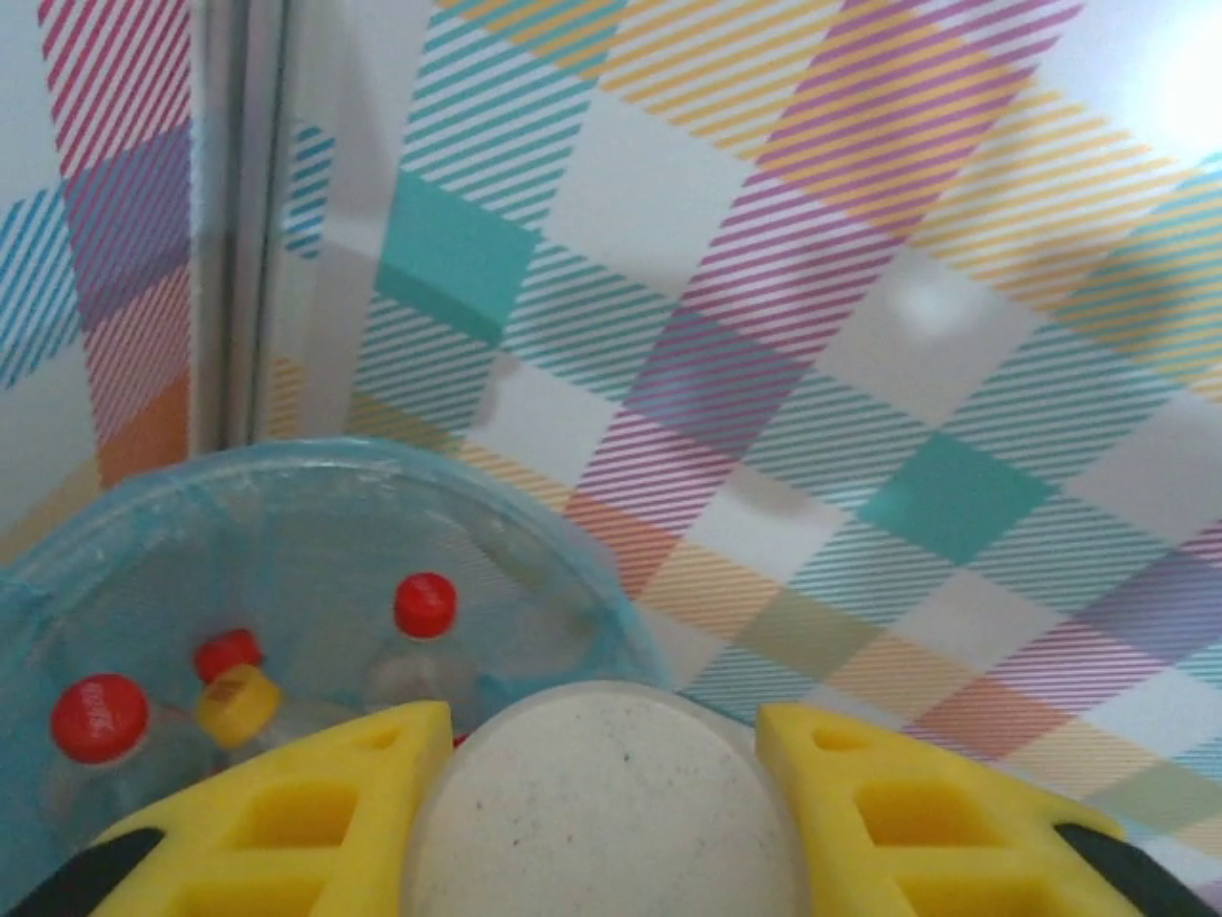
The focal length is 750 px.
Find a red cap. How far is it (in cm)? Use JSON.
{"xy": [100, 717], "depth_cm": 27.0}
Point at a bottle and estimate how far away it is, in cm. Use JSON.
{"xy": [134, 753], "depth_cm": 28.5}
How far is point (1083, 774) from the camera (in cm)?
63.4
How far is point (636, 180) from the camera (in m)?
0.393
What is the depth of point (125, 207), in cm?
36.1
